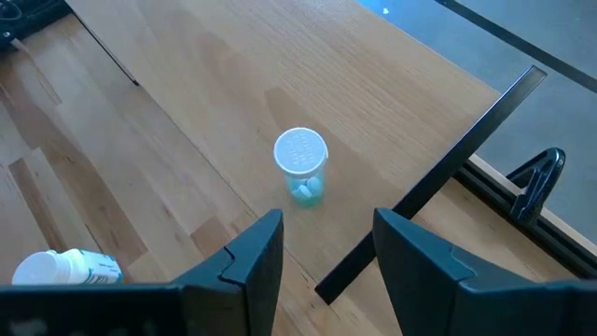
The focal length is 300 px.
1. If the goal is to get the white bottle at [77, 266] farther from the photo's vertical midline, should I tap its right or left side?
right
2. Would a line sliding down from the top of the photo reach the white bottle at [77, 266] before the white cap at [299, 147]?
no
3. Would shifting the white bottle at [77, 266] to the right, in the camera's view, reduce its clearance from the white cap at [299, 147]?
yes
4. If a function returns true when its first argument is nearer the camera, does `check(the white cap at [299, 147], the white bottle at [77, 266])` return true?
yes
